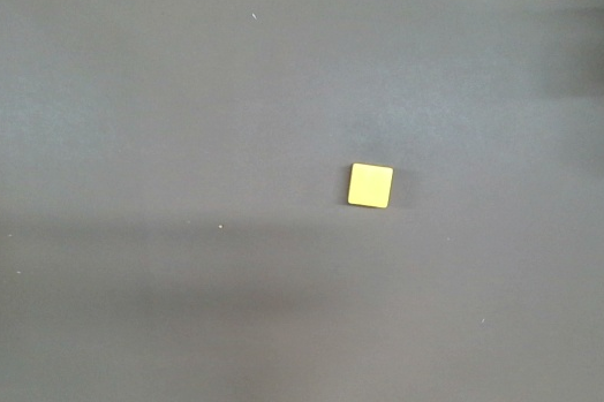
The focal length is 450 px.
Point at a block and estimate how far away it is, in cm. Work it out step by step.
Pixel: (370, 186)
Edge pixels: (349, 183), (391, 188)
Size in pixels = √((391 − 349)² + (188 − 183)²) = 42 px
Physical size ≈ 5.3 cm
Depth = focal length × physical size ÷ size in pixels = 450 × 5.3 ÷ 42 = 56.8 cm
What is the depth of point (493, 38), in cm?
55.2
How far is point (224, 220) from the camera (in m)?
0.624
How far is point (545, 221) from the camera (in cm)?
59.8
